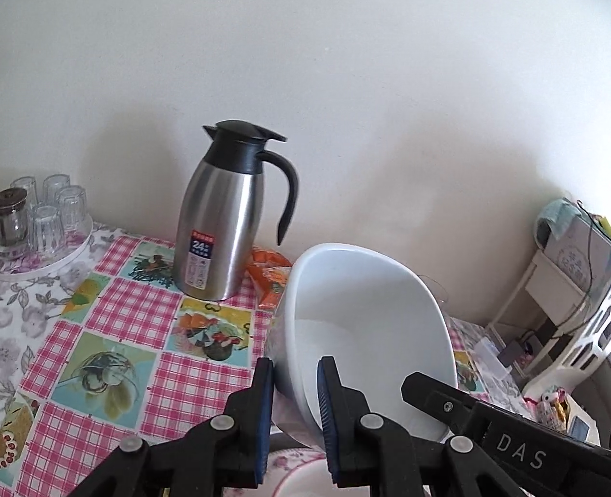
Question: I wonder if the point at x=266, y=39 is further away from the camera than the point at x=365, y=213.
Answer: No.

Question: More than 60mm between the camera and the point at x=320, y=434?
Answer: Yes.

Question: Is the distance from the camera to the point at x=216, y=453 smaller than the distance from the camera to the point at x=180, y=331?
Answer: Yes.

